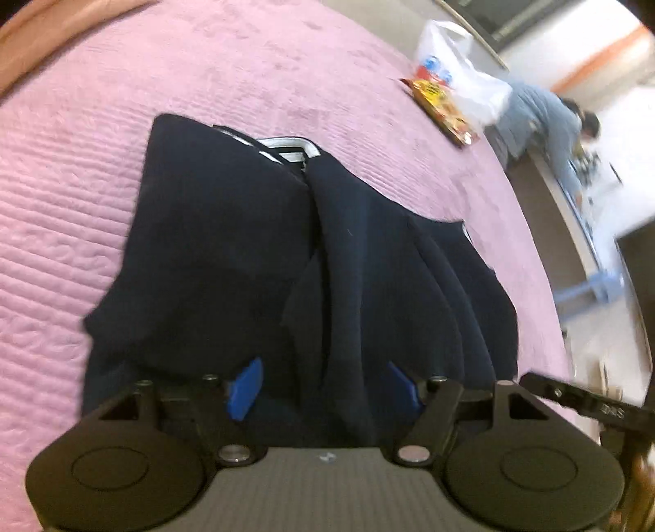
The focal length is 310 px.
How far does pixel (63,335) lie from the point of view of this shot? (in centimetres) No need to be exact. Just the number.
14
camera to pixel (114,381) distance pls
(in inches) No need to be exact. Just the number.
6
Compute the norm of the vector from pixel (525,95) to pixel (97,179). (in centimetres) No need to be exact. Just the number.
171
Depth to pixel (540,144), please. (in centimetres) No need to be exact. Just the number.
125
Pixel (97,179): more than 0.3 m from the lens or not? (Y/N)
N
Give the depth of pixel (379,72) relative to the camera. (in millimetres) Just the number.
651
